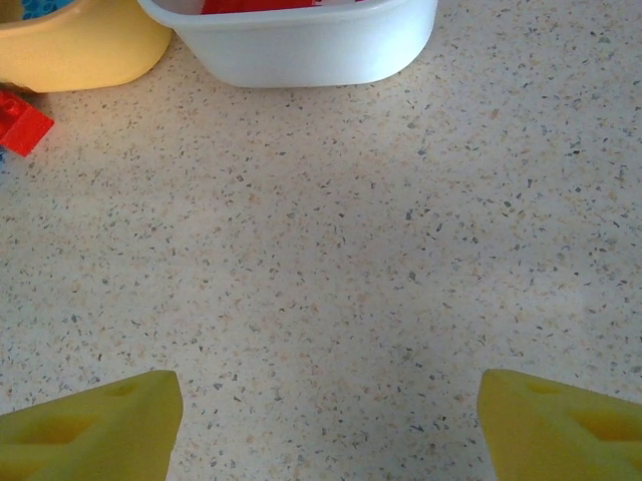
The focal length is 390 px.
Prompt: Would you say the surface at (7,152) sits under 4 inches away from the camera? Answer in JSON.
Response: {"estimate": false}

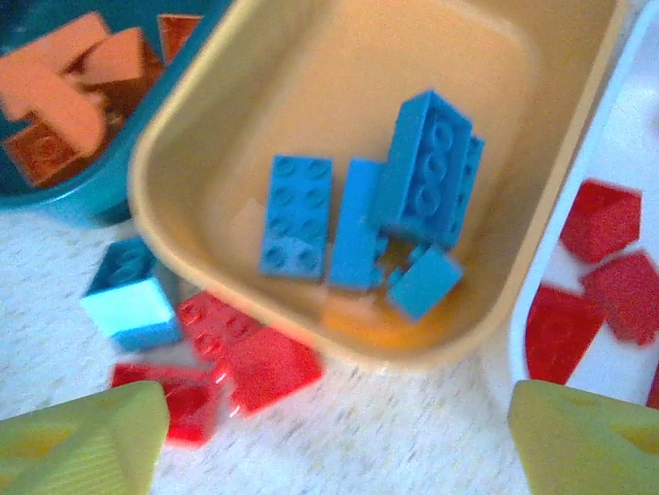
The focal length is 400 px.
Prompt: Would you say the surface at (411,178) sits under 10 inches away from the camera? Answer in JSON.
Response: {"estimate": true}

